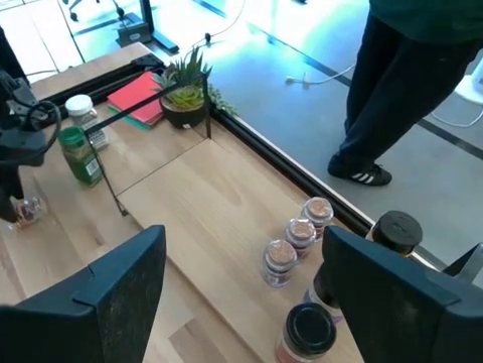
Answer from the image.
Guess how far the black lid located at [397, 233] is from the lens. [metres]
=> 0.334 m
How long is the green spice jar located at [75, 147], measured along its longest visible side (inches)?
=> 4.3 in
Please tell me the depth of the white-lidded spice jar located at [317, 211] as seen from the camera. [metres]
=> 0.423 m
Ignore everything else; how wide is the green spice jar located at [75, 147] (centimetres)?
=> 4.4 cm
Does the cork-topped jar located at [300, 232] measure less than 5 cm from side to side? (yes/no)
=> Yes
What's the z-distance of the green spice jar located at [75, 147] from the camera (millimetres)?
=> 530 mm
